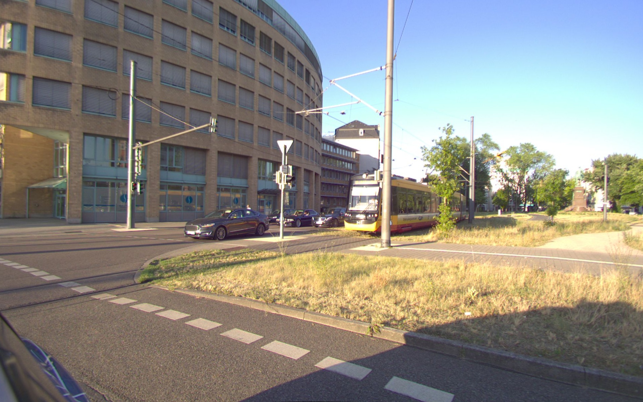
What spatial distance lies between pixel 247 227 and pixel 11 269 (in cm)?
996

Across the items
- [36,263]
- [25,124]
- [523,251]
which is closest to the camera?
[36,263]

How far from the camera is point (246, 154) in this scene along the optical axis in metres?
36.2

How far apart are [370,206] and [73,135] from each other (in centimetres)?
2282

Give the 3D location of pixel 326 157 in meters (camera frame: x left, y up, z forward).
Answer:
(-2.20, 9.29, 76.09)

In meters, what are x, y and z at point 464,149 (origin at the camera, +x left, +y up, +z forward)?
(-7.08, 2.33, 16.01)

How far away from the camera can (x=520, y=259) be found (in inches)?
345

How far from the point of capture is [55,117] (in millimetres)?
24300

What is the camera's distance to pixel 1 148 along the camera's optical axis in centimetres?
3065

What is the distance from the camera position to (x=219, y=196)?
34.1 m

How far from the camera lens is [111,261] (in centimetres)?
835

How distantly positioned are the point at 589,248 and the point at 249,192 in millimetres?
30615

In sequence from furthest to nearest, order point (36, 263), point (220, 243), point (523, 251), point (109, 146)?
1. point (109, 146)
2. point (220, 243)
3. point (523, 251)
4. point (36, 263)

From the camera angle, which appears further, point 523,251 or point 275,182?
point 275,182

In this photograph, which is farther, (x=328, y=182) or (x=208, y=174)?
(x=328, y=182)

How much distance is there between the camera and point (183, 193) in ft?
102

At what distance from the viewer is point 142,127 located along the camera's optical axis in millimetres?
27979

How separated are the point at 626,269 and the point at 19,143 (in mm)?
42621

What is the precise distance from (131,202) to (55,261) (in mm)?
16644

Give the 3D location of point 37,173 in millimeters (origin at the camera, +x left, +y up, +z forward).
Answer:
(27077, 2521, 32354)

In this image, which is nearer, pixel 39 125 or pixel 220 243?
pixel 220 243

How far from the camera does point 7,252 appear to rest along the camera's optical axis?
10.2 m

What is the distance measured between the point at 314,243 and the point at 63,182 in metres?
27.9
